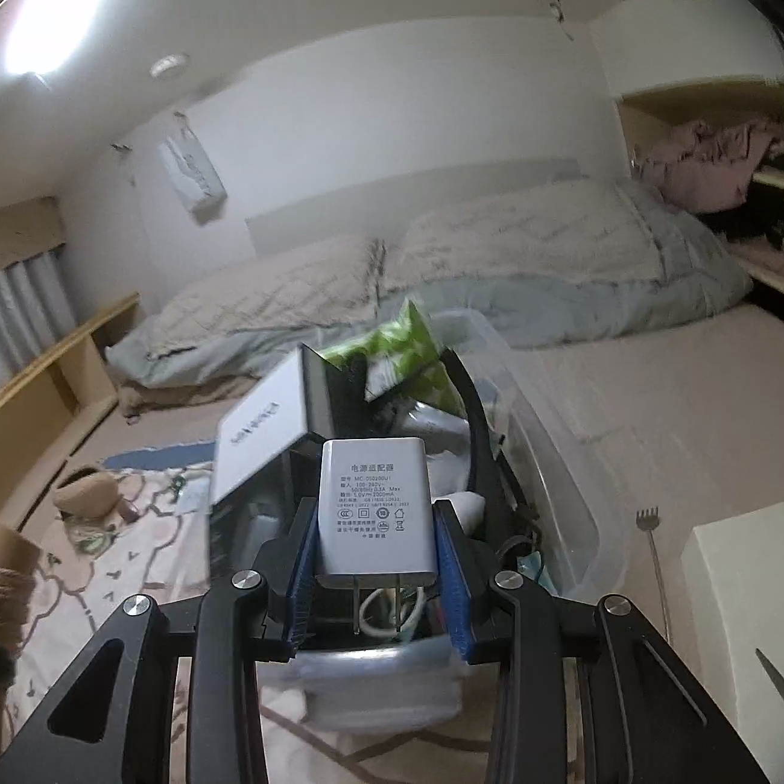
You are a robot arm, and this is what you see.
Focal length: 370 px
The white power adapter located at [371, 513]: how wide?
Probably around 3.2 centimetres.
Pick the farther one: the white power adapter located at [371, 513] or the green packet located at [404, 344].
The green packet, it's more distant.
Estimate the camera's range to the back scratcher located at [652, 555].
The depth is 29.2 centimetres.
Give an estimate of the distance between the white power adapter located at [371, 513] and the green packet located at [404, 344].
~27.0 centimetres
